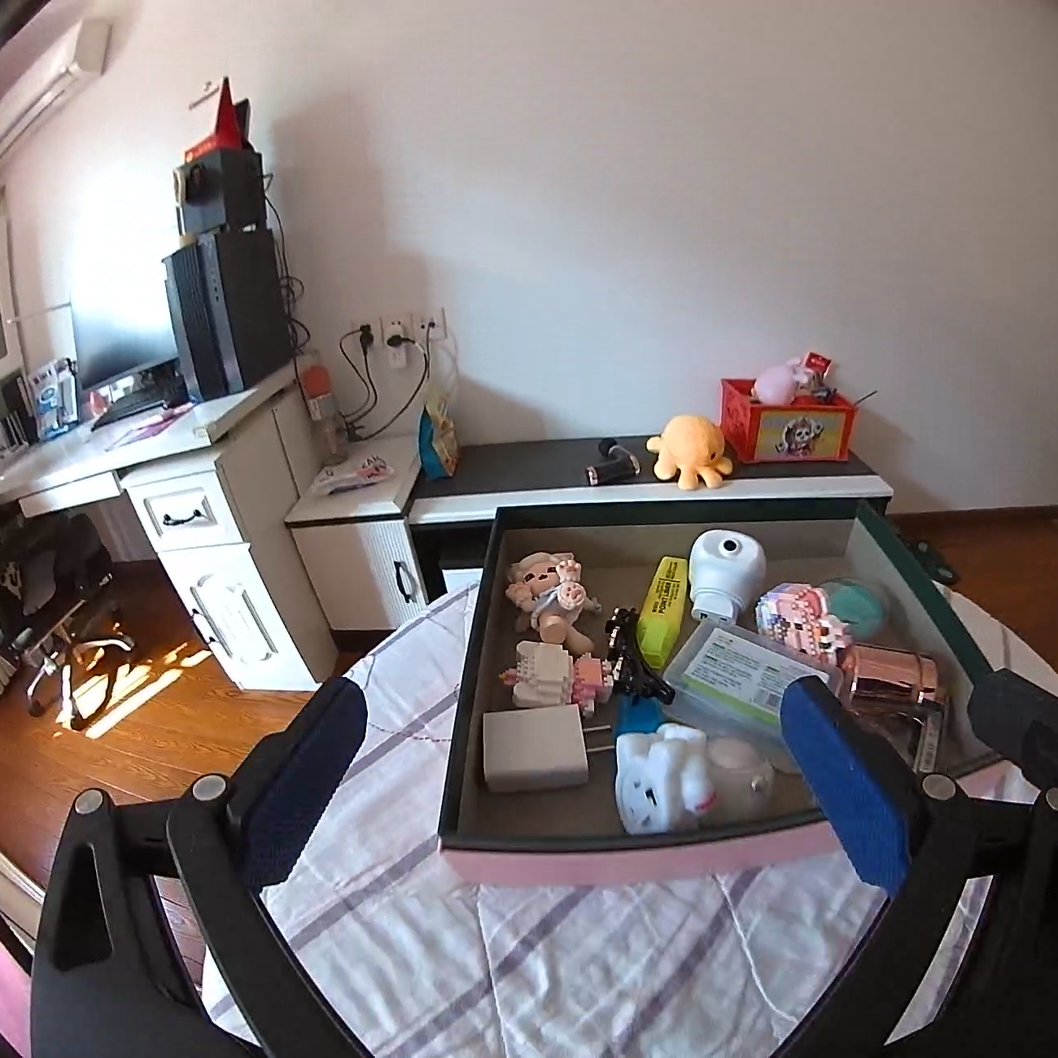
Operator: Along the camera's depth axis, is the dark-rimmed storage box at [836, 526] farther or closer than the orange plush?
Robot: Closer
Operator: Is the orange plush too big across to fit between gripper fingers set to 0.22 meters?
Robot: No
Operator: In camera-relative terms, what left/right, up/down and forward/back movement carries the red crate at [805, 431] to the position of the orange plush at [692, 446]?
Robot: 0.331 meters left / 0.066 meters down / 0.075 meters back
